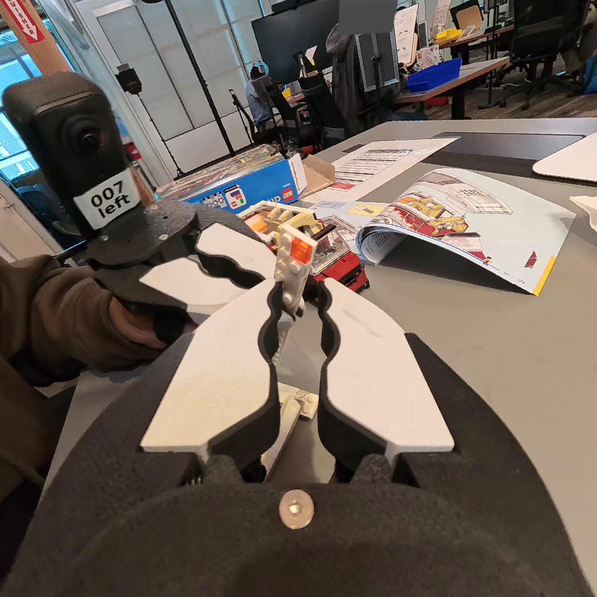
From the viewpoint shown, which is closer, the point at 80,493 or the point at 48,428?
the point at 80,493

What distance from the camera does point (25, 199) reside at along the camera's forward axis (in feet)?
11.374

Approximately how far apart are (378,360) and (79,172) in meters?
0.190

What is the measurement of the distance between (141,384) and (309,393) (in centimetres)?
14.8

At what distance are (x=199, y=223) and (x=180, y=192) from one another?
1.314ft

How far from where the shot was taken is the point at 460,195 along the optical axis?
29.0 cm

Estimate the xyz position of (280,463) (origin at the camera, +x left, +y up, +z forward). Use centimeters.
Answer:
(1.1, -10.3, 18.7)

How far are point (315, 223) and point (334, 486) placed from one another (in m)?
0.278

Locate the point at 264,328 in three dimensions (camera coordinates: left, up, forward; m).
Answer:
(0.011, -0.009, 0.098)

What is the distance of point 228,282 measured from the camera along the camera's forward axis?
0.166 m

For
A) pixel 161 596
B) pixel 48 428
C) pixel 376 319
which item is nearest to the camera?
pixel 161 596

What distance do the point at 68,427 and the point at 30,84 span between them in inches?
10.52

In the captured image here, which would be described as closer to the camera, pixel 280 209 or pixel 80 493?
pixel 80 493

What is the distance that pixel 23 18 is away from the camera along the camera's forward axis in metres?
2.002

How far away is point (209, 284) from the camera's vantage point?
0.166 meters

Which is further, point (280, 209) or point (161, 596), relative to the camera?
point (280, 209)

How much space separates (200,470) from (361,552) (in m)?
0.036

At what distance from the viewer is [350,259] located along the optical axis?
277mm

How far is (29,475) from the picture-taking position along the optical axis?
0.746 ft

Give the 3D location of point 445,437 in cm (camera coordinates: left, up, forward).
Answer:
(-3.2, -3.0, 6.4)

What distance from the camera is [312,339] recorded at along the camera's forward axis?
0.862 ft

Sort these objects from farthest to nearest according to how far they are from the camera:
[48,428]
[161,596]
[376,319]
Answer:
1. [48,428]
2. [376,319]
3. [161,596]

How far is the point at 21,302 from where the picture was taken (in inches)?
12.33
